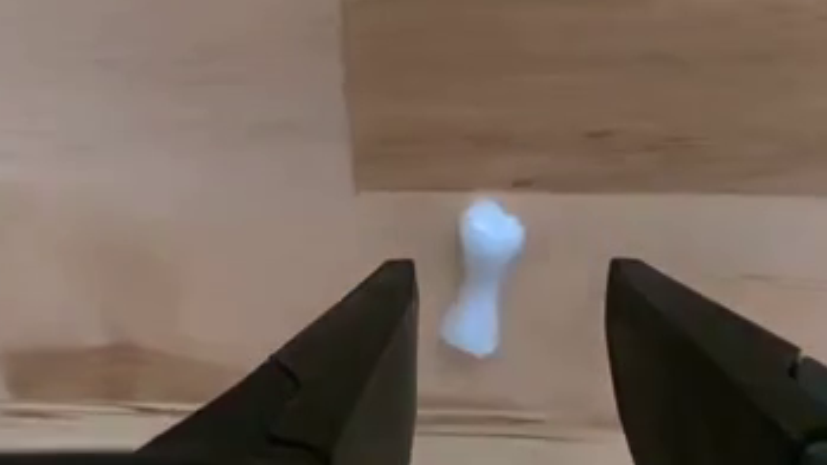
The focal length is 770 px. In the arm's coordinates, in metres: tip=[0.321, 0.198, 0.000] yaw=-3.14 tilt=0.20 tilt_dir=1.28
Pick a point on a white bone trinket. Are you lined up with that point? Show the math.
White bone trinket: pixel (484, 276)
Where the gripper would land: (523, 252)
Gap right in the picture ≈ -0.006 m
Gap up in the picture ≈ -0.005 m
Picture right, in the arm's axes = (cos(yaw), sin(yaw)) = (cos(-3.14), sin(-3.14)) = (-1.000, -0.002)
Picture up, in the arm's axes = (-sin(yaw), cos(yaw)) = (0.002, -1.000)
Move = gap right * picture right + gap up * picture up = -0.006 * (-1.000, -0.002) + (-0.005) * (0.002, -1.000) = (0.006, 0.005) m
Goal = tip + move = (0.321, 0.198) + (0.006, 0.005) = (0.327, 0.203) m
Distance to move = sqrt(0.006^2 + 0.005^2) = 0.008 m
Lined up (within 0.02 m)? 0.008 < 0.02, so yes
